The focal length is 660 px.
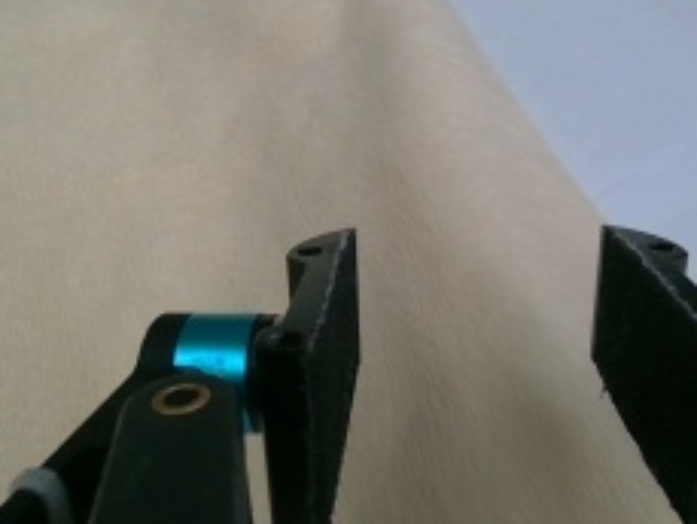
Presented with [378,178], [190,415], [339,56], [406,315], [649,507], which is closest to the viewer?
[190,415]

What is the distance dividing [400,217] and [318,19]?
0.327ft

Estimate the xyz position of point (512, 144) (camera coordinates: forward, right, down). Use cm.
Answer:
(21.5, 5.5, -3.9)

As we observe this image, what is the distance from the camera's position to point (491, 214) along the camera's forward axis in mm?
201

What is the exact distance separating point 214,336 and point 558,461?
111 mm

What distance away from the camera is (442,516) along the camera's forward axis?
0.156 metres

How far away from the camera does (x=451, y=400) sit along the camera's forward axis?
17.1 cm

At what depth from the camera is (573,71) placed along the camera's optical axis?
232 mm

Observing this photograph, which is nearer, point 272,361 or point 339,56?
point 272,361

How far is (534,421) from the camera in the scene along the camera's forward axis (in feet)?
0.544

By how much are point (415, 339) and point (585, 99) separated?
11.0 cm

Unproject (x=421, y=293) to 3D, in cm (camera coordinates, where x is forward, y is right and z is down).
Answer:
(18.8, 2.1, 0.9)

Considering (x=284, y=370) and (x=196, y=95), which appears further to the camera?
(x=196, y=95)

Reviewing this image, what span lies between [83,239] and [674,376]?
0.177m

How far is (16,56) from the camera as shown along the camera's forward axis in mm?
255

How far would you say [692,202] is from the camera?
198 mm

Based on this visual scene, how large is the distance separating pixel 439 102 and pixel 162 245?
10.3cm

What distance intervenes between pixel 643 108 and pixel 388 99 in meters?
0.089

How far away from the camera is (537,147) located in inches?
8.42

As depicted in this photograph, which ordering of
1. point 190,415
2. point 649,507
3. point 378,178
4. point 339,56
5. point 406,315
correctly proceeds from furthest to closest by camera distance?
point 339,56 > point 378,178 > point 406,315 > point 649,507 > point 190,415

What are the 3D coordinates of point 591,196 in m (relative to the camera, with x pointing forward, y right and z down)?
(0.202, 0.077, -0.021)

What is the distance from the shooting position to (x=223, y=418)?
0.219 ft

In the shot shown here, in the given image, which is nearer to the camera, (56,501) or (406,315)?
(56,501)
